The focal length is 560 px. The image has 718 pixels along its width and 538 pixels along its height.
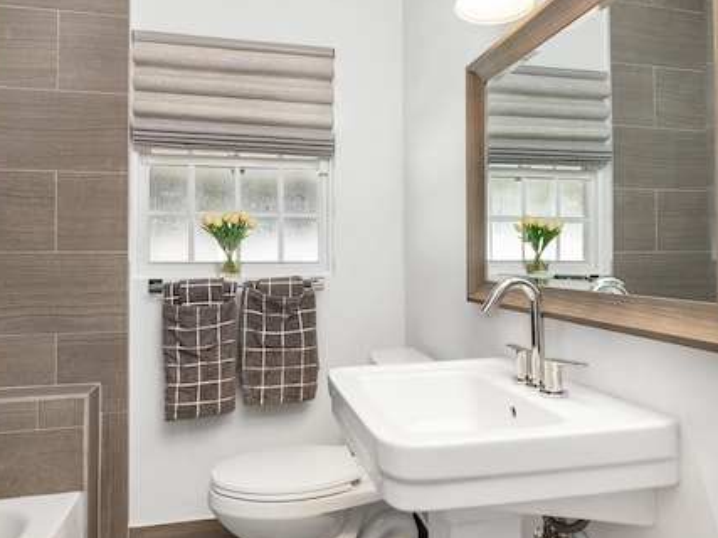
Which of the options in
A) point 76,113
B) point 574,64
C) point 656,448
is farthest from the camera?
point 76,113

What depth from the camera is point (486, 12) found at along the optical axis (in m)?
1.38

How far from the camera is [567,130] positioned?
1259 millimetres

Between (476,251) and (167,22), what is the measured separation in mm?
1552

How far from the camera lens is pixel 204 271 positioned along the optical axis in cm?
232

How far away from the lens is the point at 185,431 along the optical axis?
226cm

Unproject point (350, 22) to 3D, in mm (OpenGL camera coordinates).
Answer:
(-34, 1067, -2396)

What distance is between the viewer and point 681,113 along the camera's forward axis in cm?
92

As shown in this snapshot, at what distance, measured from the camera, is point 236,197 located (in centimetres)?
237

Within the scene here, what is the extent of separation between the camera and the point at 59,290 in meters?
2.17

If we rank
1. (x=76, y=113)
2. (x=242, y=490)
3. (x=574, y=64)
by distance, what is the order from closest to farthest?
1. (x=574, y=64)
2. (x=242, y=490)
3. (x=76, y=113)

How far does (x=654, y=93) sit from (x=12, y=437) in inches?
89.0

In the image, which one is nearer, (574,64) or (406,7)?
(574,64)

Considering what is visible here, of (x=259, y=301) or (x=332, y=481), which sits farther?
(x=259, y=301)

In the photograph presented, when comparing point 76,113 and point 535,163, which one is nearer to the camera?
point 535,163

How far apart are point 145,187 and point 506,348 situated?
1541mm

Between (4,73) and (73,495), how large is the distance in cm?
156

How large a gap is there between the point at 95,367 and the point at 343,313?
3.21 ft

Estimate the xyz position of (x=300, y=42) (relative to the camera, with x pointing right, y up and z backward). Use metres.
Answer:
(-0.25, 0.96, -2.35)

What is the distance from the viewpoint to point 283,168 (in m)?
2.40

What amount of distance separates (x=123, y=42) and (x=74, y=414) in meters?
1.41

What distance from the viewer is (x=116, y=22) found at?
2.19 metres

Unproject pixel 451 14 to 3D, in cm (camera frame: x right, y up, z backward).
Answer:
(32, 87, -188)
